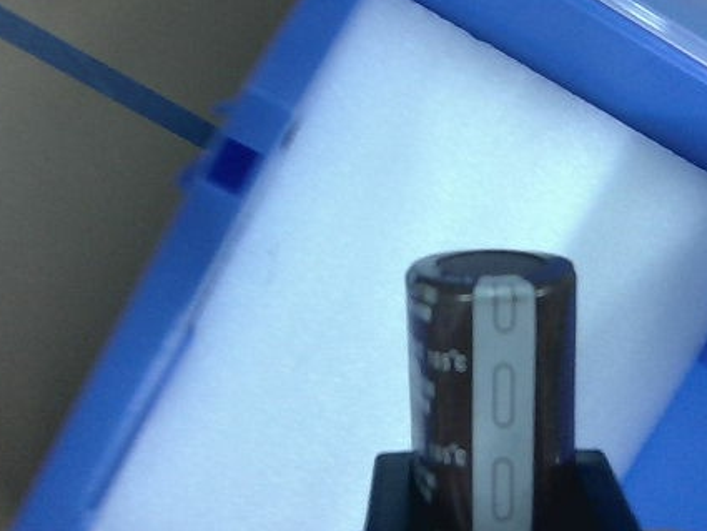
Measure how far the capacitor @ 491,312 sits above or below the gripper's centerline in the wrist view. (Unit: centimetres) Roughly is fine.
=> up 5 centimetres
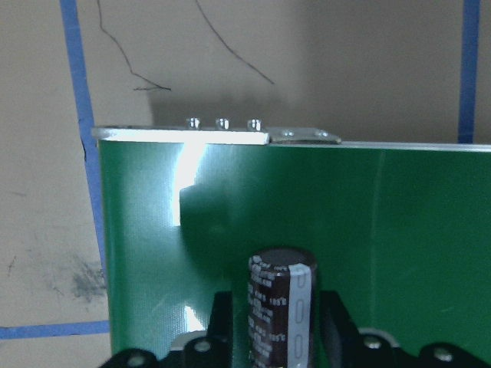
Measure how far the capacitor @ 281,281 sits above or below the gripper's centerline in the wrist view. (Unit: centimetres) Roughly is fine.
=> up 2 centimetres
